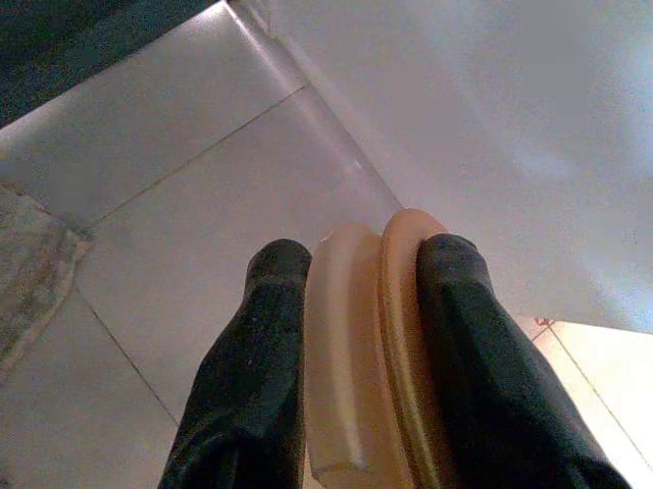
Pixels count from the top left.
<question>If you measured straight from the surface at (x=325, y=402) to the cream lidded container at (x=367, y=345) with a ruler, what would you get?</question>
<answer>About 12 mm</answer>
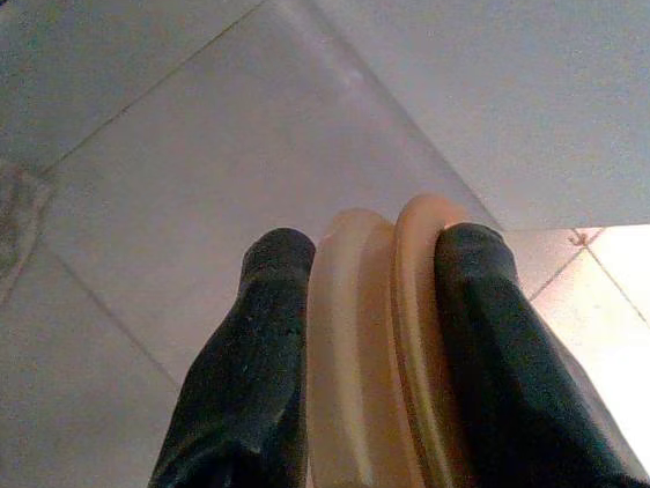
<question>If you measured straight from the surface at (x=246, y=200) to the tan round container at (x=368, y=397) with a ruler, what would you get?</question>
<answer>About 612 mm</answer>
